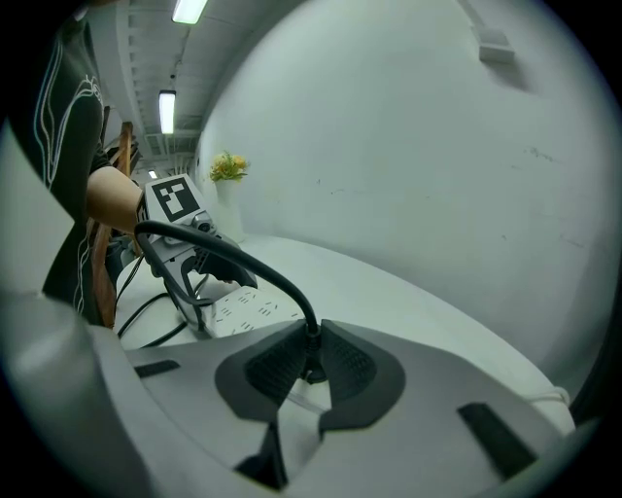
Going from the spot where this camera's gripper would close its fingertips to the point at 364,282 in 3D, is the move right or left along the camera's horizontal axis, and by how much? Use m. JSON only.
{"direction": "right", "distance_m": 0.125}

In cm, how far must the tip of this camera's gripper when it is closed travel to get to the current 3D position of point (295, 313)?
7.0

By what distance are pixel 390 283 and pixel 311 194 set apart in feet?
1.225

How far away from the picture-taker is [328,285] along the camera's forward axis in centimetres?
29.4

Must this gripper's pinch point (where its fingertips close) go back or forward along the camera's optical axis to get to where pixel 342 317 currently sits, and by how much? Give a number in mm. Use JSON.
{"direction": "forward", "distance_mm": 104}

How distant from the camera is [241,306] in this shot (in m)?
0.176

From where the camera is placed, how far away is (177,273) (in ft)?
0.468

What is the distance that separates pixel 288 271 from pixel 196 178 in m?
3.512

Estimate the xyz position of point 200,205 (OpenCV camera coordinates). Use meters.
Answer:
(-0.160, -0.061, 0.180)

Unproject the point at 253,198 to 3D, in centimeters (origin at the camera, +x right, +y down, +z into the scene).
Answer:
(-33.6, -28.6, 80.0)

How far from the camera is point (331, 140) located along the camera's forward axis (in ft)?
1.264

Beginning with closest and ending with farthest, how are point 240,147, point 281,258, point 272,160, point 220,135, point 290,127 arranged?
1. point 281,258
2. point 290,127
3. point 272,160
4. point 240,147
5. point 220,135

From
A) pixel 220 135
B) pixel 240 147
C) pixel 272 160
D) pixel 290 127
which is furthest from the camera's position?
pixel 220 135

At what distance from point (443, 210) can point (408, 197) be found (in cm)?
8.2

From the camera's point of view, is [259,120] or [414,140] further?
[259,120]

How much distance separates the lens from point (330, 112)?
1.170ft

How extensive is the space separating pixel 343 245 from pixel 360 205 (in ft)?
0.431

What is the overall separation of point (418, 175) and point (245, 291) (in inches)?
16.10

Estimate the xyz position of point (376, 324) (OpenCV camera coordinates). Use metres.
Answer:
(0.099, 0.115, 0.193)

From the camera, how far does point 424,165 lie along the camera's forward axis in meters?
0.246

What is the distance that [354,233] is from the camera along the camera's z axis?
1.350ft

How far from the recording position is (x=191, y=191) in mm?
170

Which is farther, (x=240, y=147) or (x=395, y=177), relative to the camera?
(x=240, y=147)

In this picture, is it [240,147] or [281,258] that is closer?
[281,258]

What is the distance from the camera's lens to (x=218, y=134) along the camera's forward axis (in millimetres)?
1136

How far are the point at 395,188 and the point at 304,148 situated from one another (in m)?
0.346

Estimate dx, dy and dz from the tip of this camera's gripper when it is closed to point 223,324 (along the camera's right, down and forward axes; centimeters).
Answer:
(-9.7, 3.8, 4.1)
